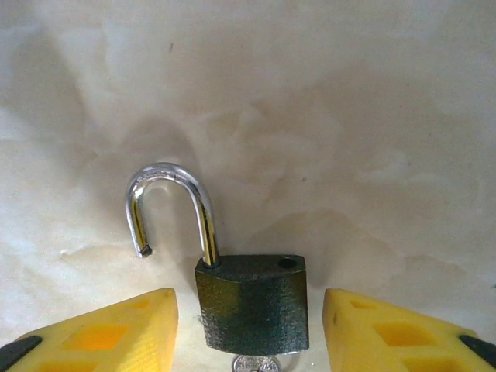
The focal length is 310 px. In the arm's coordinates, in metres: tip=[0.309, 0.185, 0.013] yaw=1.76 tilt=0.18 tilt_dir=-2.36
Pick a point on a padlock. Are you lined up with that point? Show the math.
Padlock: pixel (252, 302)
Going straight down, the gripper lands at: (250, 304)
Offset right in the picture ≈ 0.001 m
Offset up in the picture ≈ 0.006 m
Picture right, in the arm's axes = (cos(yaw), sin(yaw)) = (cos(1.76), sin(1.76)) = (-0.188, 0.982)
Picture up, in the arm's axes = (-sin(yaw), cos(yaw)) = (-0.982, -0.188)
Move = offset right · picture right + offset up · picture up = 0.001 · (-0.188, 0.982) + 0.006 · (-0.982, -0.188) = (-0.006, 0.000) m
Goal = tip + move = (0.309, 0.185) + (-0.006, 0.000) = (0.303, 0.185) m
Distance to move = √((-0.006)² + 0.000²) = 0.006 m
Lined up (within 0.02 m)? 0.006 < 0.02, so yes
